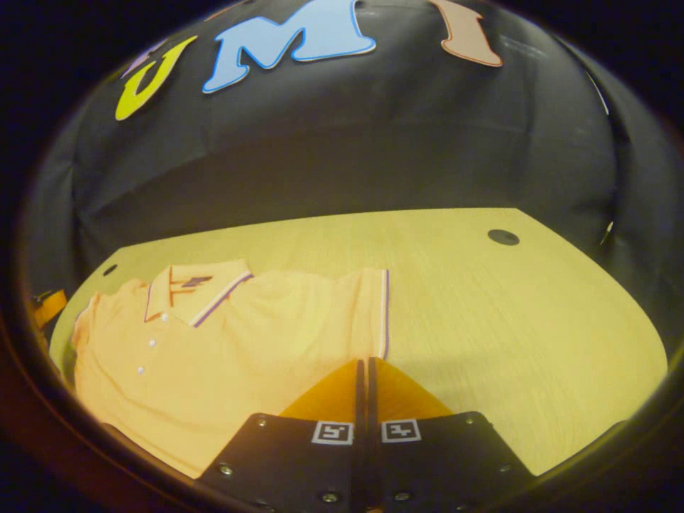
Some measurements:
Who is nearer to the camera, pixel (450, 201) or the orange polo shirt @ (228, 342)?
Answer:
The orange polo shirt @ (228, 342)
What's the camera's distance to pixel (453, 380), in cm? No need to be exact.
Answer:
Around 13 centimeters
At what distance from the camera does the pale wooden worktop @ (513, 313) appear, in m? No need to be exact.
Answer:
Around 0.17 meters
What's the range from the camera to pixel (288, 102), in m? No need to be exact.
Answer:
Around 0.31 meters
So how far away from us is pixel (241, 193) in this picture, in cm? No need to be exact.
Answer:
Around 42 centimeters
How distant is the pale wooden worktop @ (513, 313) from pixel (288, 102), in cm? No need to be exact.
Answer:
Around 48 centimeters
